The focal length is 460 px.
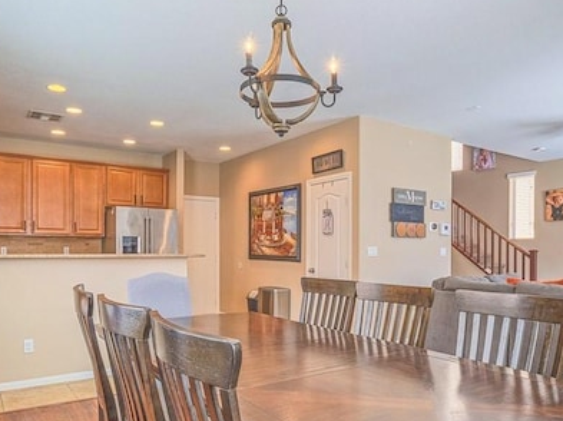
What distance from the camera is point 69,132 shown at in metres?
5.72

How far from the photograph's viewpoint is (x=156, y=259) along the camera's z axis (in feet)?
15.1

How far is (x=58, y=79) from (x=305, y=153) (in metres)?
2.87

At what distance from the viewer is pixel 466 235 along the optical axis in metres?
8.05

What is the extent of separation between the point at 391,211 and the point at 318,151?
1.13 m

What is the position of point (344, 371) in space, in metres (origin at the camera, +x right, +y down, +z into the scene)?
(0.22, 0.57, 1.56)

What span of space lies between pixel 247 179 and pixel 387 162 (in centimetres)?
236

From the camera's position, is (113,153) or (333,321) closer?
(333,321)

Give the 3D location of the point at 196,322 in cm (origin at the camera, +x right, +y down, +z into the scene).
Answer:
(-49, 65, 258)

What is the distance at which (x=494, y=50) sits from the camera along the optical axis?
3.41 metres

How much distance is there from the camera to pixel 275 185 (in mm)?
6257

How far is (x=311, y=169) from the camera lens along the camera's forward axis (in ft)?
18.5

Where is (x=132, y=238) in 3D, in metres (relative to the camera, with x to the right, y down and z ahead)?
(-1.96, 0.38, 5.99)

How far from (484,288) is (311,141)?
274cm

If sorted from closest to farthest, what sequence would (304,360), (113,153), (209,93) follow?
1. (304,360)
2. (209,93)
3. (113,153)

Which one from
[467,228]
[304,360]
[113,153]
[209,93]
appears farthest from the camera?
[467,228]

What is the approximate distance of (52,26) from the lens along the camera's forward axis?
9.93 feet

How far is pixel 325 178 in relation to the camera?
539 centimetres

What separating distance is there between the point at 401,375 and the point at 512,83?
341 cm

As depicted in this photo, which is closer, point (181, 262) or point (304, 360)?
point (304, 360)

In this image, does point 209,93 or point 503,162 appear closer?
point 209,93

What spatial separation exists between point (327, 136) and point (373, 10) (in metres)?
2.63

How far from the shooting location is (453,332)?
3.84 m
